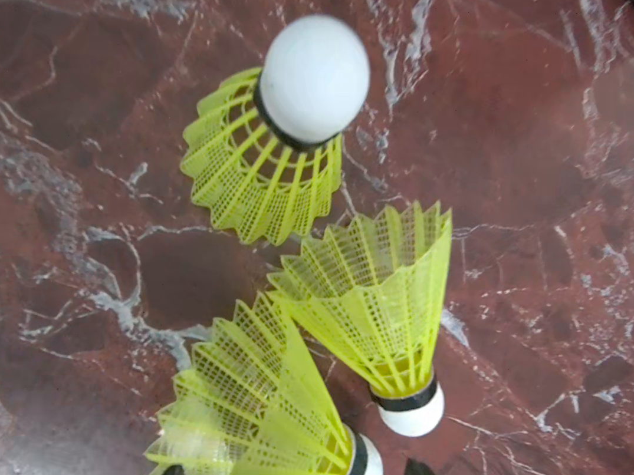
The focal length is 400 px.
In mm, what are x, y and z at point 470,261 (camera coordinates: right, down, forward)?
(71, 11, 189)

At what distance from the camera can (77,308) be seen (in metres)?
0.133

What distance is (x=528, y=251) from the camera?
0.200m

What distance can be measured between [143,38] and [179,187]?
55 mm

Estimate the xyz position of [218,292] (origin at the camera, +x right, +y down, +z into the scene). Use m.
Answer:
(-0.038, 0.020, 0.150)

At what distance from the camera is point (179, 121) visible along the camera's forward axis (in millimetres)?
152

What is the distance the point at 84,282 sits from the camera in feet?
0.443

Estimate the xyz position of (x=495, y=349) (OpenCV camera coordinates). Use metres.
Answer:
(0.083, 0.050, 0.188)

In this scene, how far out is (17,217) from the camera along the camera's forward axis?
0.429 feet

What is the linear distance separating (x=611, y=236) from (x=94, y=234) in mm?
250

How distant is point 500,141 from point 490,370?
4.09 inches

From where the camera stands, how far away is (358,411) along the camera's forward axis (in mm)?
163

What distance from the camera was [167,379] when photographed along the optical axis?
0.140m

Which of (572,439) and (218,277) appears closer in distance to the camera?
(218,277)

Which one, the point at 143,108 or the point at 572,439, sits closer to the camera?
the point at 143,108

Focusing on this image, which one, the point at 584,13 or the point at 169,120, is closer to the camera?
the point at 169,120

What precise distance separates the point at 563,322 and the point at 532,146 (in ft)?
0.275

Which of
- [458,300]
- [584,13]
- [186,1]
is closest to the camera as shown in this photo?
[186,1]

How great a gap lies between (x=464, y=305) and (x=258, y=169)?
0.117 m

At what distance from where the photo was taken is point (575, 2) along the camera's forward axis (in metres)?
0.228

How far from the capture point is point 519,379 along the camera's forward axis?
0.627 feet

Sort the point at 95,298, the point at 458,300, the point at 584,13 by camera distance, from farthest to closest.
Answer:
the point at 584,13 > the point at 458,300 > the point at 95,298

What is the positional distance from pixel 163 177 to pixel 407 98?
0.371 ft
